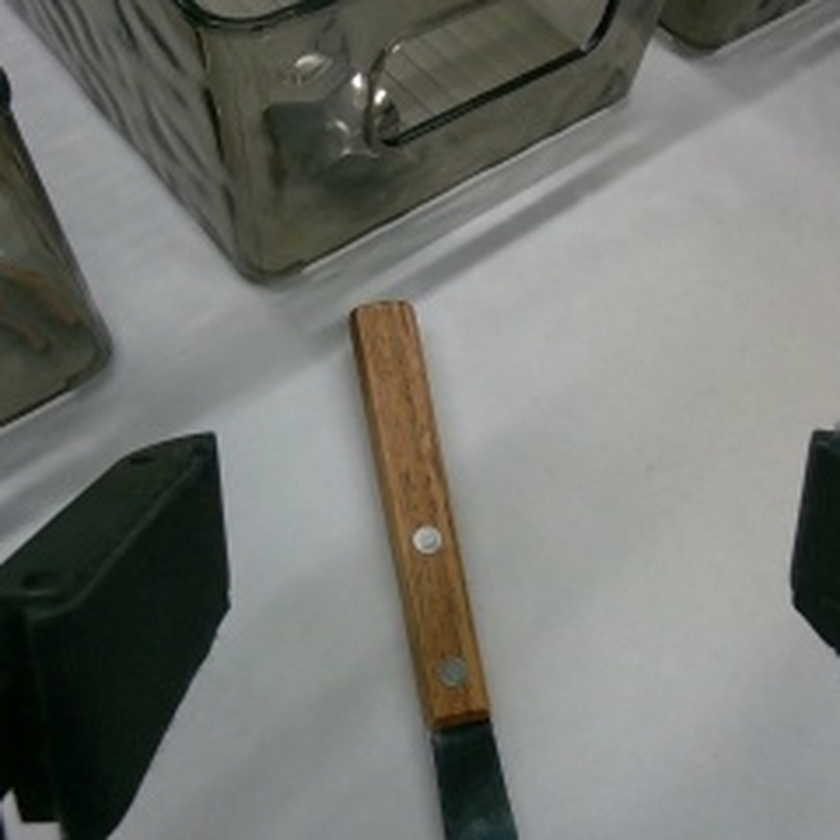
Operator: Width of the knife handle please. Use cm. Digits only.
Robot: 1.4
Operator: Need depth of the knife handle from the camera. Use cm. Digits only.
Robot: 18.5
